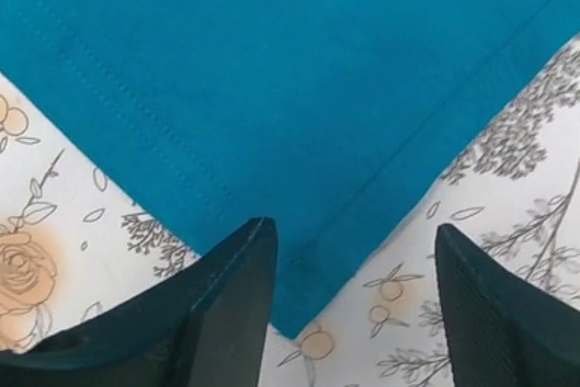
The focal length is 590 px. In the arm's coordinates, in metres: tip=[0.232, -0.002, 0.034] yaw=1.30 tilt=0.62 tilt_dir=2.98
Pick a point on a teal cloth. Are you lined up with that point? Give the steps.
Teal cloth: pixel (269, 0)
Spot straight below the gripper: (358, 203)
Gap right in the picture ≈ -0.024 m
Gap up in the picture ≈ 0.057 m
Picture right, in the arm's axes = (cos(yaw), sin(yaw)) = (cos(1.30), sin(1.30)) = (0.267, 0.964)
Picture up, in the arm's axes = (-sin(yaw), cos(yaw)) = (-0.964, 0.267)
Move = gap right × picture right + gap up × picture up = -0.024 × (0.267, 0.964) + 0.057 × (-0.964, 0.267) = (-0.061, -0.008) m
New position = tip + move = (0.232, -0.002) + (-0.061, -0.008) = (0.171, -0.010) m
Length of the move = √((-0.061)² + (-0.008)²) = 0.062 m
Lined up (within 0.02 m)? 0.062 ≥ 0.02, so no
